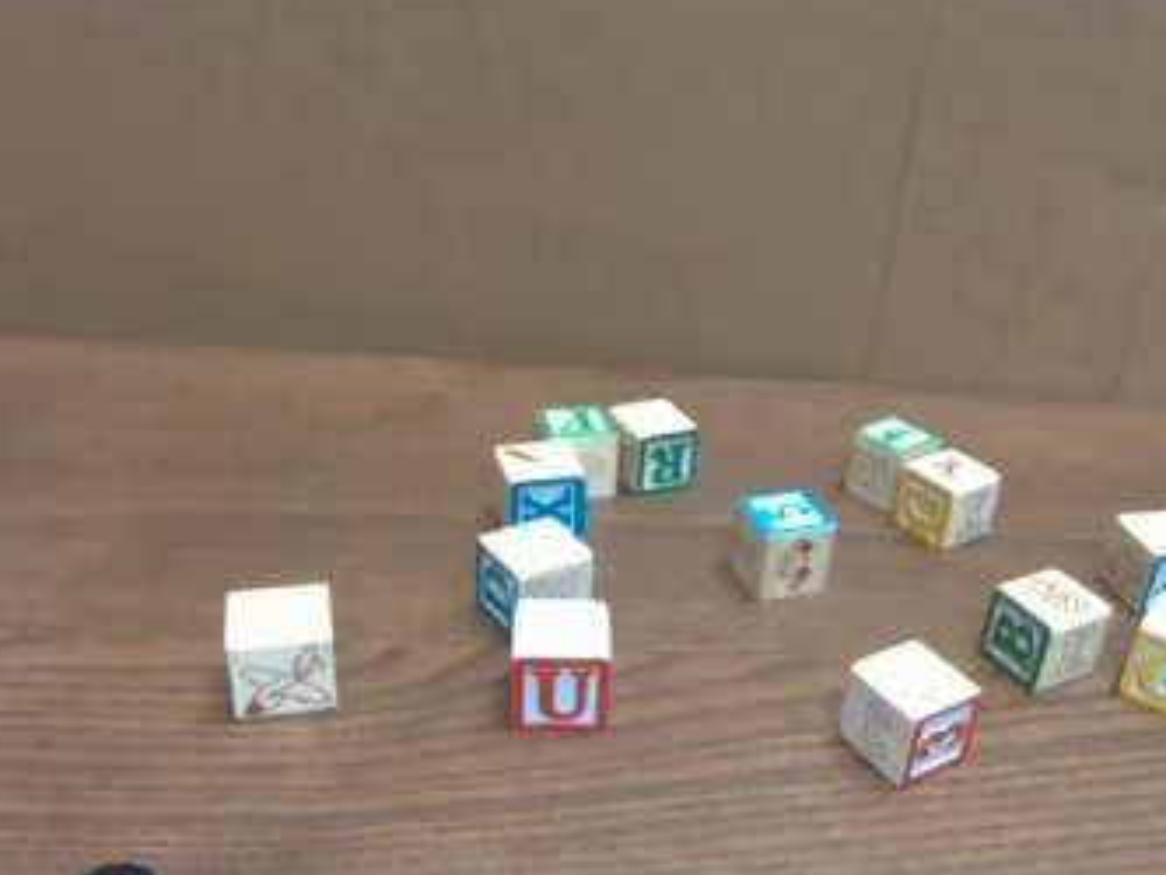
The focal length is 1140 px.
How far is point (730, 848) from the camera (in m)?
0.327
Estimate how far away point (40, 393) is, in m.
0.526
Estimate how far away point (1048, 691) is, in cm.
40.9
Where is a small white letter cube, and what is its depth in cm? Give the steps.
Pixel: (912, 698)
Endpoints: (856, 662), (962, 760)
Apparent size = √((962 − 856)² + (760 − 662)²) = 144 px
Real size ≈ 4.6 cm
Depth = focal length × real size / apparent size = 1140 × 4.6 / 144 = 36.4 cm
